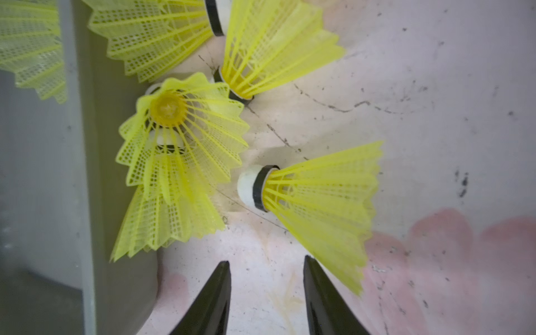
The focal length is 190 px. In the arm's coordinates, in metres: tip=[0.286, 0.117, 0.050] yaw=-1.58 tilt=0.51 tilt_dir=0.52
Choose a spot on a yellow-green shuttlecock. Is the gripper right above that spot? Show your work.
Yellow-green shuttlecock: at (153, 31)
Where the gripper would land: (281, 239)
Offset right in the image ≈ -0.063 m
Offset up in the image ≈ 0.116 m
Image right, in the arm's axes = (cos(yaw), sin(yaw)) = (cos(-1.58), sin(-1.58)) = (-0.009, -1.000)
Image up, in the arm's axes = (-sin(yaw), cos(yaw)) = (1.000, -0.009)
Move = offset right × image right + offset up × image up = -0.063 × (-0.009, -1.000) + 0.116 × (1.000, -0.009) = (0.117, 0.062) m
Target = tip + move = (0.286, 0.117) + (0.117, 0.062) = (0.403, 0.179) m
Length of the move = √(0.117² + 0.062²) = 0.132 m
Lined up (within 0.02 m)? 0.132 ≥ 0.02, so no
